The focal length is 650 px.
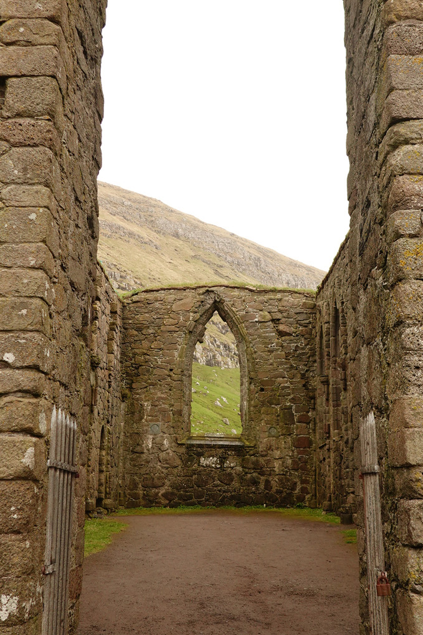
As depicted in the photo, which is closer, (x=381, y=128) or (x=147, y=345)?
(x=381, y=128)

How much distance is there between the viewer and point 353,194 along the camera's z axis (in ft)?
16.5

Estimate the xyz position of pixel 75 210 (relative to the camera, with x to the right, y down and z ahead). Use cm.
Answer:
(-92, -72, 445)

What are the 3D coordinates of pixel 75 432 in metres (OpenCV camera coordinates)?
(-0.90, 0.76, 4.39)

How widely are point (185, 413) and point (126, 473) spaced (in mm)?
2305

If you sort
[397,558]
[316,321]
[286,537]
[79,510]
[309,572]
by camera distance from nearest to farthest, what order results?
[397,558] < [79,510] < [309,572] < [286,537] < [316,321]

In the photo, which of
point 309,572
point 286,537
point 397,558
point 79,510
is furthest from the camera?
point 286,537

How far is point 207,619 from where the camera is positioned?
6.81 metres

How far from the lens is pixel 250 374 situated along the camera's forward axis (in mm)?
18313

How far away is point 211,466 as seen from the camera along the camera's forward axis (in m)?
17.9

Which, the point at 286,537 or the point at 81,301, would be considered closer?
the point at 81,301

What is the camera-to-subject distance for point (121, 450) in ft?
58.5

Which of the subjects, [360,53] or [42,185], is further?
[360,53]

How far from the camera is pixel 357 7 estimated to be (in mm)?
4788

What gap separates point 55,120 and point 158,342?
15121 mm

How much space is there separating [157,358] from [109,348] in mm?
2207

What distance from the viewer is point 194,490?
58.8 ft

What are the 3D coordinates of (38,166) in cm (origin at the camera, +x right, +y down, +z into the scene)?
(-93, -82, 356)

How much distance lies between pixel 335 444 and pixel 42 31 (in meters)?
12.4

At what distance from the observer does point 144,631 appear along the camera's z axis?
639cm

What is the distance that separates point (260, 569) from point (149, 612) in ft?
8.29

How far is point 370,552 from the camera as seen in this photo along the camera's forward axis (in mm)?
3820

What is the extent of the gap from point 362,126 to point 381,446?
229 centimetres
